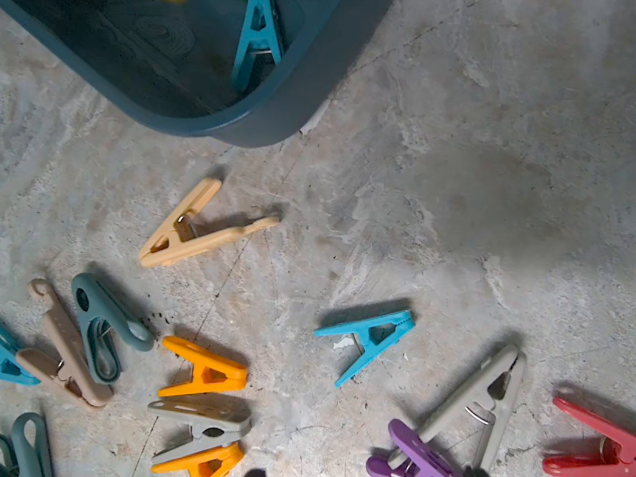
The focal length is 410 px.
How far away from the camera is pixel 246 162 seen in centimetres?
22.6

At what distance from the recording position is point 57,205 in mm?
253

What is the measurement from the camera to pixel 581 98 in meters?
0.185

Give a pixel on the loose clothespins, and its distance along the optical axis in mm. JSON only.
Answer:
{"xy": [366, 341], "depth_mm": 193}

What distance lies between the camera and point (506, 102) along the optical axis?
7.61 inches

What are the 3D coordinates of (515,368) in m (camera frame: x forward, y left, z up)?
(0.171, -0.087, -0.053)

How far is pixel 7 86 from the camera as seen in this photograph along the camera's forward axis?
0.874ft

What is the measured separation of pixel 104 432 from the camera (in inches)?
9.34

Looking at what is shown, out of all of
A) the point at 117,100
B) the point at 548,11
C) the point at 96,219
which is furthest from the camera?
the point at 96,219

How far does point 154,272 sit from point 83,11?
0.144 m

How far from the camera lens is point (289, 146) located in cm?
22.0

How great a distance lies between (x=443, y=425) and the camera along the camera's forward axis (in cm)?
17.8

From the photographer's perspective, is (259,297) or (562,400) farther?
(259,297)

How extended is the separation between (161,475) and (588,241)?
0.247 metres

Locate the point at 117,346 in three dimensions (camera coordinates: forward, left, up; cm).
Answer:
(23.8, 11.1, -5.7)

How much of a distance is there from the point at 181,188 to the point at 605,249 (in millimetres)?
216

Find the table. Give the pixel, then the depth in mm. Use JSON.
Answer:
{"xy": [583, 213], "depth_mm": 181}

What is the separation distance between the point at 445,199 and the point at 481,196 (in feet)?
0.056

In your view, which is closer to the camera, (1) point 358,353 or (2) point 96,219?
(1) point 358,353
